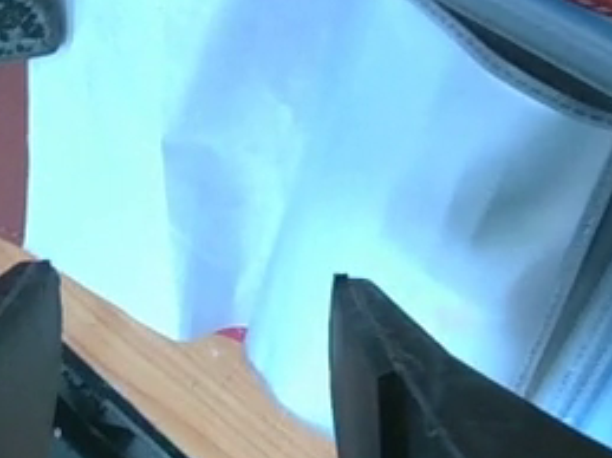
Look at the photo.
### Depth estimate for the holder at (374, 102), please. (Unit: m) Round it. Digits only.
0.17

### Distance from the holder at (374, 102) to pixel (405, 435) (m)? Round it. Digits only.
0.09

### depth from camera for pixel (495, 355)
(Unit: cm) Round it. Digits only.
17

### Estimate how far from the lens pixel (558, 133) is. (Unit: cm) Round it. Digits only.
15

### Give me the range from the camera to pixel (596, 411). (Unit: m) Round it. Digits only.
0.17

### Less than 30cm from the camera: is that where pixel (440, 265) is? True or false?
true

